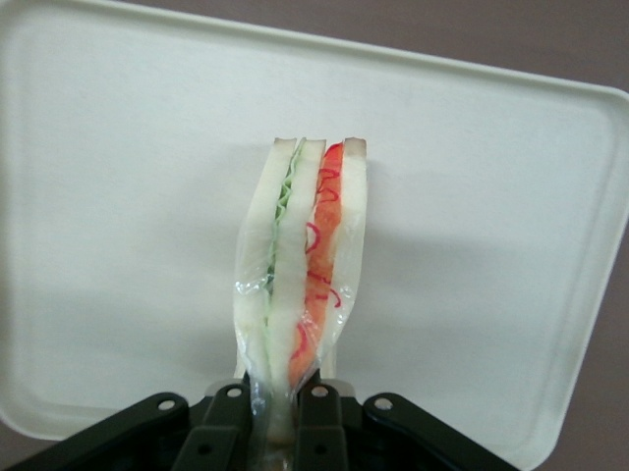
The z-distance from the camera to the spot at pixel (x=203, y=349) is 248 millimetres.
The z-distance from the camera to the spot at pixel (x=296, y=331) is 128 millimetres.
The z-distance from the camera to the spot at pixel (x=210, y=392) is 124 millimetres.
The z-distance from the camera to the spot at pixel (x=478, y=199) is 238 millimetres.
